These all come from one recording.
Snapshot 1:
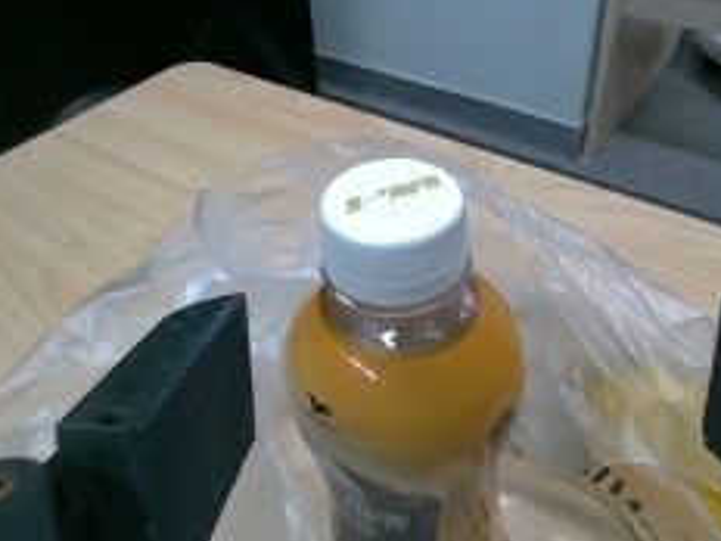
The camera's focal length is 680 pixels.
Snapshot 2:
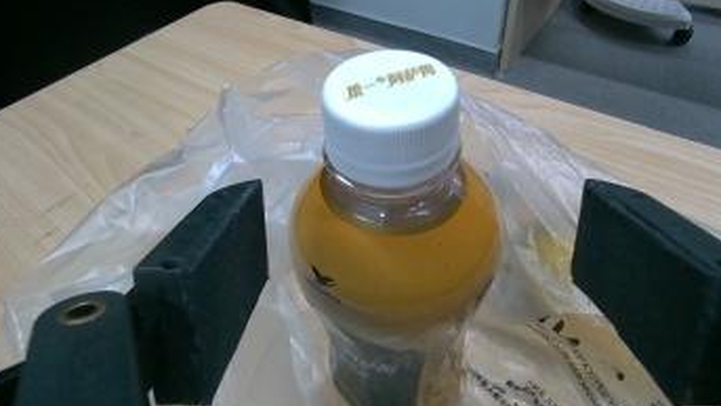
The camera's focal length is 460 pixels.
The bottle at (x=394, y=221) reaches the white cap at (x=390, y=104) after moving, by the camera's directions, 1 mm to the left, 25 mm up and 12 mm back.
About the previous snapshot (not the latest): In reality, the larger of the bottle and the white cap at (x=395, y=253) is the bottle.
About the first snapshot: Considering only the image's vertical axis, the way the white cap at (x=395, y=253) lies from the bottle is up.
